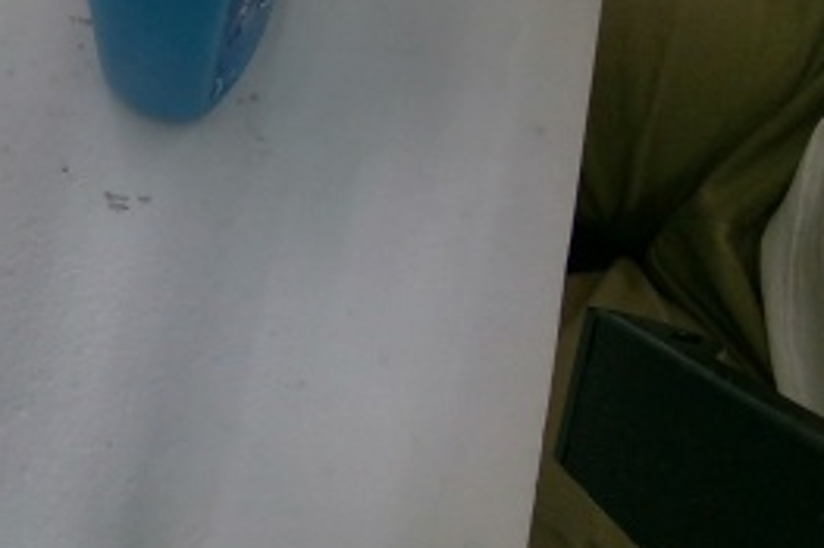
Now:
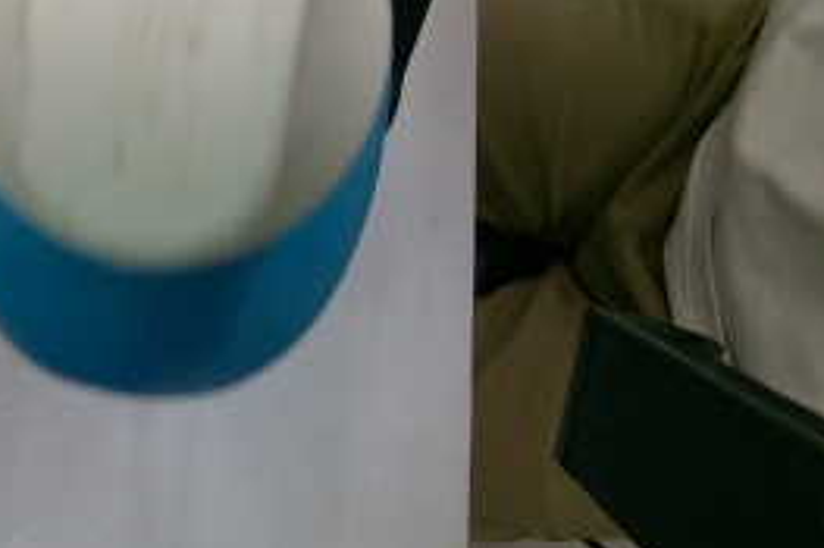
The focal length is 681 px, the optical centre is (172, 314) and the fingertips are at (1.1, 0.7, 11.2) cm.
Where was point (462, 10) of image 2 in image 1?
out of view
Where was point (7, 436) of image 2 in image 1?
[9, 305]
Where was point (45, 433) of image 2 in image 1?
[52, 311]
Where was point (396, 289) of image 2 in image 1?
[485, 199]
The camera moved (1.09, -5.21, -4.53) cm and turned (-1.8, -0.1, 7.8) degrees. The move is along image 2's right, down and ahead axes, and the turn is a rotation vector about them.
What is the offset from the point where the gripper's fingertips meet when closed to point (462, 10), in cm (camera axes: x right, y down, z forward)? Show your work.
In image 1: out of view, so can't triangulate
Estimated depth ≈ 28.5 cm
Right of the camera ≈ 12.3 cm
Down from the camera ≈ -12.8 cm
From the fingertips = (right, down, depth) − fingertips = (12.3, -12.8, 28.5) − (1.1, 0.7, 11.2) = (11.2, -13.5, 17.3) cm
Between the fingers? no
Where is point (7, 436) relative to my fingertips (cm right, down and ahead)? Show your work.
In image 1: (9, 305)
Lens distortion: small
Corrected for the turn = (9, 305) rotated by (1.8, 0.1, -7.8) degrees = (9, 306)
Parallax in y = 306 − 436 = -130 px
Pixels from centre = 306 − 314 = -8 px
Depth = (focal length × move down − pixels from centre × move ahead) ÷ parallax = (681 × (-5.21) − (-8) × (-4.53)) ÷ (-130) = (-3548.01 − 36.24) ÷ (-130) = -3584.25 ÷ (-130) = 27.6 cm
Right of the camera = (x − centre x) × depth ÷ focal length = (7 − 172) × 27.6 ÷ 681 = -6.7 cm
Down from the camera = (y − centre y) × depth ÷ focal length = (436 − 314) × 27.6 ÷ 681 = 4.9 cm
From the fingertips = (right, down, depth) − fingertips = (-6.7, 4.9, 27.6) − (1.1, 0.7, 11.2) = (-7.8, 4.2, 16.4) cm
Between the fingers? no
